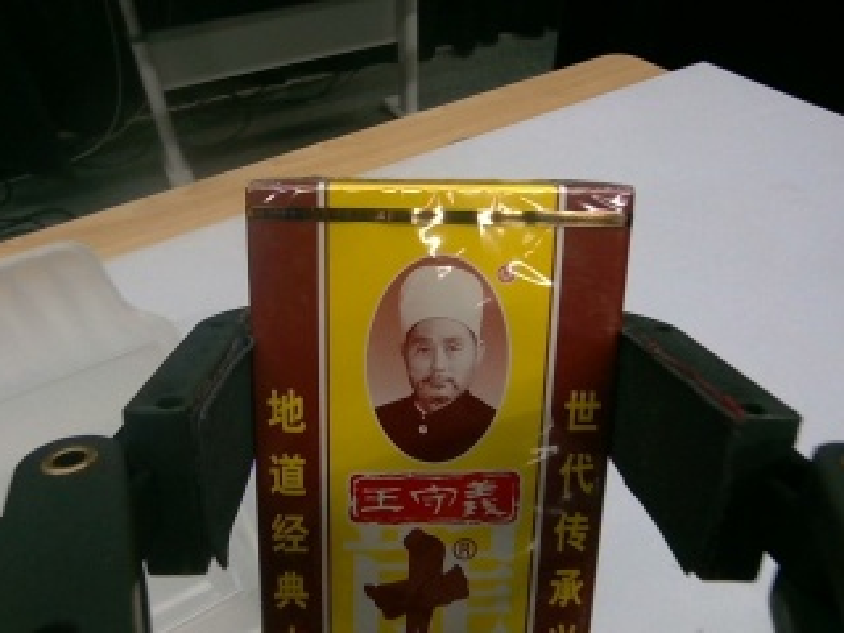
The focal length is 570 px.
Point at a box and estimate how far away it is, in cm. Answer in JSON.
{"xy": [439, 286], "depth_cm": 8.2}
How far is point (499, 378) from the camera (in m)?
0.09
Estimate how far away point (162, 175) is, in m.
1.61
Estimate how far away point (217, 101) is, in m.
1.83
